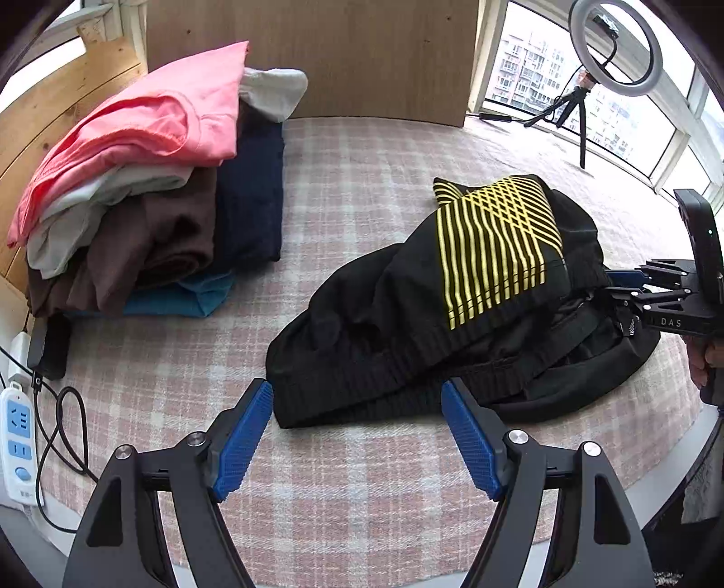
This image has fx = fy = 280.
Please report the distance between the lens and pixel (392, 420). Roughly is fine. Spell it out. one hundred sixty-five millimetres
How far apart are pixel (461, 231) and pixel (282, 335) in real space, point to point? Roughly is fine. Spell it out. one hundred forty-one millimetres
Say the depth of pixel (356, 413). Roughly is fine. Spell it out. one hundred sixty-one millimetres
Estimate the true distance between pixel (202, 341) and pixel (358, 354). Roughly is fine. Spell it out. one hundred seventeen millimetres
